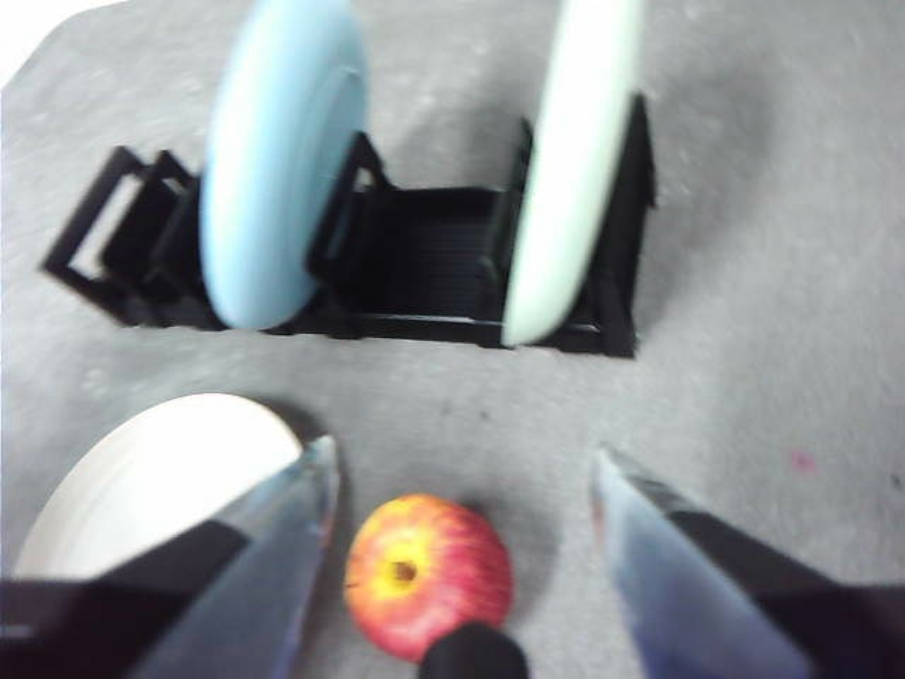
Q: How far should the fingers shift up or down, in the wrist frame, to be in line with the apple at (426, 572)? Roughly is fine. Answer in a sentence.
A: Jog 0.11 metres down.
Q: how do i move the hand so it points straight at the light blue plate at (277, 164), left/right and up/down
Roughly is fine. Answer in a sentence.
A: You'd go 0.08 metres to the left and 0.04 metres up.
Q: State the distance between the gripper fingertips and the rack at (426, 263). Roughly is fine. Tell me briefly.
A: Roughly 0.30 metres.
Q: Relative to my gripper, is the apple at (426, 572) on the left or the right? Tell me briefly.
A: Left.
